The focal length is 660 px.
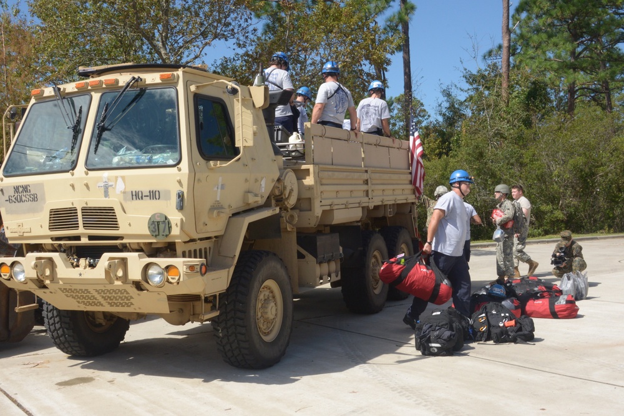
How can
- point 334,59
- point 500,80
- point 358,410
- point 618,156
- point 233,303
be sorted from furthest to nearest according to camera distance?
point 500,80
point 618,156
point 334,59
point 233,303
point 358,410

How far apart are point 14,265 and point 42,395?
3.90 ft

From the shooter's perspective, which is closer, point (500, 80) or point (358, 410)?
point (358, 410)

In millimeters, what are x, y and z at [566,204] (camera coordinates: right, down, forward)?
(8572, -105, 22406)

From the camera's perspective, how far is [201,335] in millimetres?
7949

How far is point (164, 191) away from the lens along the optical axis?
17.9 feet

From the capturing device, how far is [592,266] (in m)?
13.4

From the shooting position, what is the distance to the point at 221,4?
14531 mm

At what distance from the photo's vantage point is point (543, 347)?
6918mm

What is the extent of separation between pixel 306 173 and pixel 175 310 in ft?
7.19

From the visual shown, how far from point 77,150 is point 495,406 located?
4092 millimetres

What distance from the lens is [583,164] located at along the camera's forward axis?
22234 mm

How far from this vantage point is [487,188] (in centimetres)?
2195

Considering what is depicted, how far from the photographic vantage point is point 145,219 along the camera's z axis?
5.46 metres

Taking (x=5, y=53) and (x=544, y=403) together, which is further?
(x=5, y=53)

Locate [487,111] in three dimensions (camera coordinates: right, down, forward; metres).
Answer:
(6.34, -3.47, 23.98)

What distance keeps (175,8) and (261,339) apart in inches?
407

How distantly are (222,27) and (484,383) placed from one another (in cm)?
1132

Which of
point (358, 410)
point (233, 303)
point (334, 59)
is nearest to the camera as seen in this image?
point (358, 410)

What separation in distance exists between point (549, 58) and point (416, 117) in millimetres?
5938

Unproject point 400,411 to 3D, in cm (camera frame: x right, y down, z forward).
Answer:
(66, 153, 497)

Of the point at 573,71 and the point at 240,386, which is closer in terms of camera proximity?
the point at 240,386

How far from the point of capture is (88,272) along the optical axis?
5.52m
